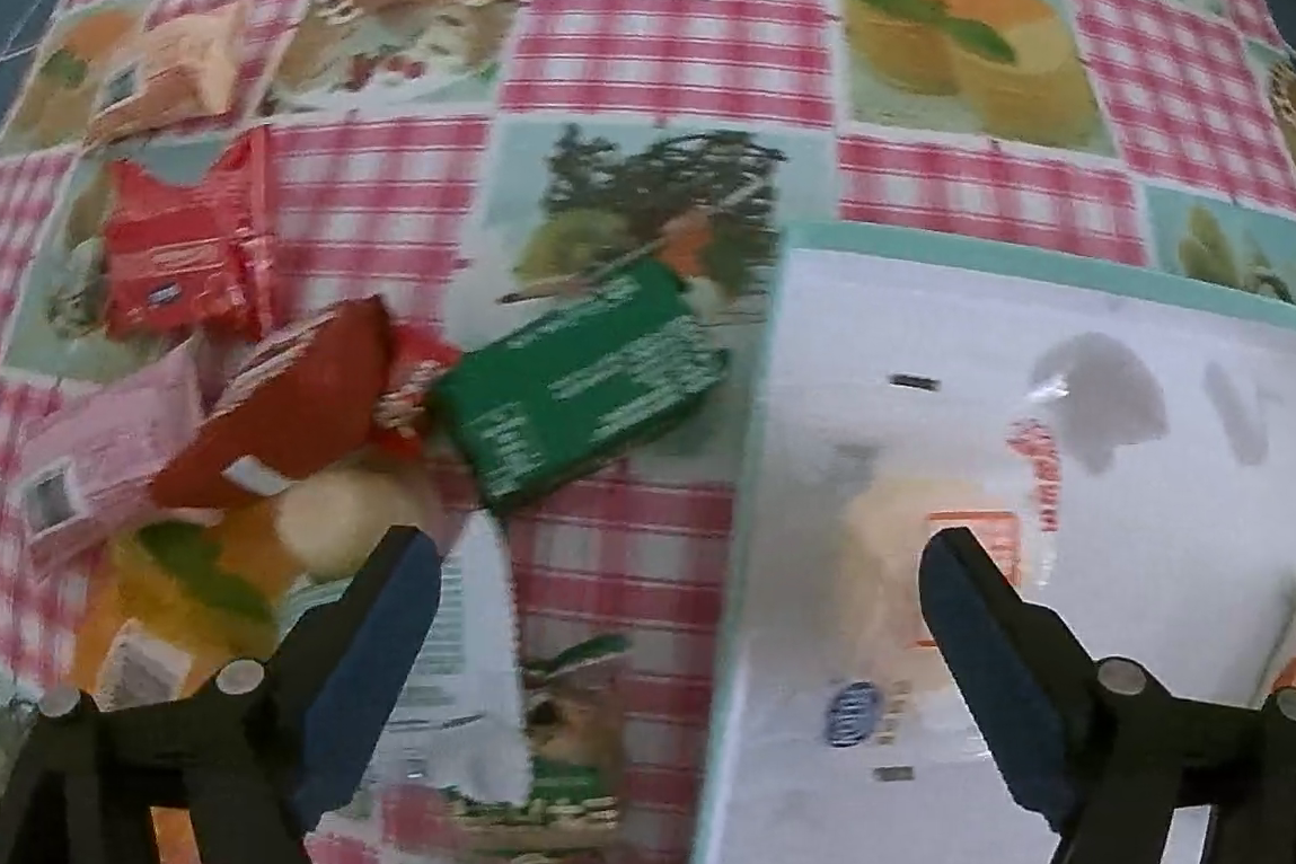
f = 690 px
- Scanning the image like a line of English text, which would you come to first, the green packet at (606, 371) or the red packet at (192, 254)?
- The red packet
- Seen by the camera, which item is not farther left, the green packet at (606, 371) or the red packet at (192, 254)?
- The green packet
